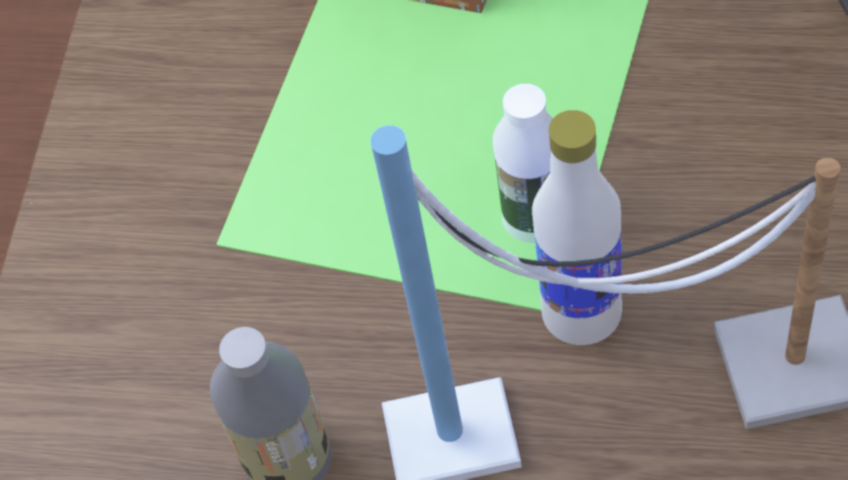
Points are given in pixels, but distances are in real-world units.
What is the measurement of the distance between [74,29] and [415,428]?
0.510 m

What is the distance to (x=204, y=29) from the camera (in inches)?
56.34

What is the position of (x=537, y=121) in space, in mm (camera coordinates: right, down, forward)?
(80, -84, 1165)

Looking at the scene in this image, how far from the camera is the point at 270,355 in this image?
108.1 cm

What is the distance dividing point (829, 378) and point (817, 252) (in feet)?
0.508

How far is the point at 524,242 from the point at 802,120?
24.6cm

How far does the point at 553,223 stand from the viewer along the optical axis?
1.103 metres

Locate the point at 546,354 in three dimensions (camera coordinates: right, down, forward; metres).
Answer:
(0.091, 0.085, 1.225)

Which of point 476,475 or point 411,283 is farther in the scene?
point 476,475

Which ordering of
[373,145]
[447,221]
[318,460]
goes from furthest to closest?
1. [318,460]
2. [447,221]
3. [373,145]

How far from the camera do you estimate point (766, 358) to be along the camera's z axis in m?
1.188

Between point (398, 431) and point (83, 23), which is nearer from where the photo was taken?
point (398, 431)

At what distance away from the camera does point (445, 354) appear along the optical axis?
1079 millimetres

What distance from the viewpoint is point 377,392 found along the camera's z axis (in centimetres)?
122.3

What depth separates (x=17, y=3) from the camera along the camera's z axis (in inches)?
94.94

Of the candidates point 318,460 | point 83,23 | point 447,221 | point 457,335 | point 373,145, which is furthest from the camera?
point 83,23

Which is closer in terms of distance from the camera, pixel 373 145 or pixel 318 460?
pixel 373 145

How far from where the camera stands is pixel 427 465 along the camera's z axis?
117.1cm

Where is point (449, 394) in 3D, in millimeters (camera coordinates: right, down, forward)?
(17, 105, 1121)

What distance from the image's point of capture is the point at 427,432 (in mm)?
1185

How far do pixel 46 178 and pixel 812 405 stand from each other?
641 millimetres

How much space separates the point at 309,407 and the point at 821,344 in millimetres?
373

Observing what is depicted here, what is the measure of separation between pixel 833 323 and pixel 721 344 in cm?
8.2
